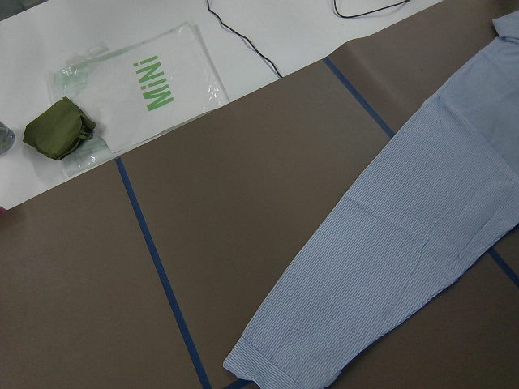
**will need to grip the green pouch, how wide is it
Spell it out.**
four inches

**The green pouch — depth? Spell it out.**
twenty-nine inches

